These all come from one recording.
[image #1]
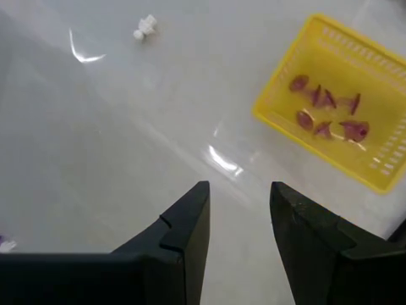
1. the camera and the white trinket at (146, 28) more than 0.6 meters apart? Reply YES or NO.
NO.
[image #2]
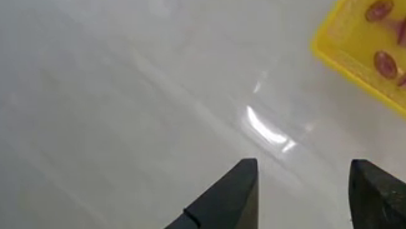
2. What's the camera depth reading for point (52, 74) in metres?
I'd estimate 0.412 meters.
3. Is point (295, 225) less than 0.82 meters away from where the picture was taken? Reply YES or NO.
YES.
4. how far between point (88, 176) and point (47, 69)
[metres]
The distance is about 0.108 meters.
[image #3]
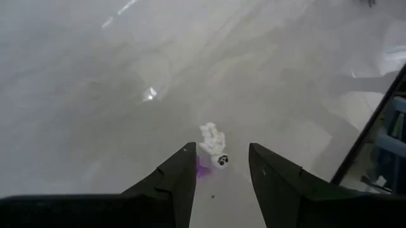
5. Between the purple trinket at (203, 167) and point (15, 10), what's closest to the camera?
Pretty sure it's point (15, 10).
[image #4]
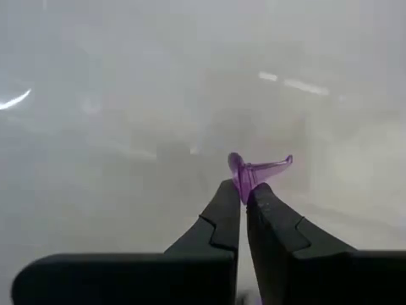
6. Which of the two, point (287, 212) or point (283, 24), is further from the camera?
It's point (283, 24).
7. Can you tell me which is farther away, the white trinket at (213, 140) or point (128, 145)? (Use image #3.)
That's the white trinket at (213, 140).
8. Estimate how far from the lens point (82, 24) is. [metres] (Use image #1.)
0.377 meters or so.
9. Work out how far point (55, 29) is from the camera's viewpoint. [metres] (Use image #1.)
0.389 meters, roughly.
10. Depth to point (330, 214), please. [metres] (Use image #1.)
Close to 0.077 meters.
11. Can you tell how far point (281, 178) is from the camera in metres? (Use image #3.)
I'd say 0.069 meters.
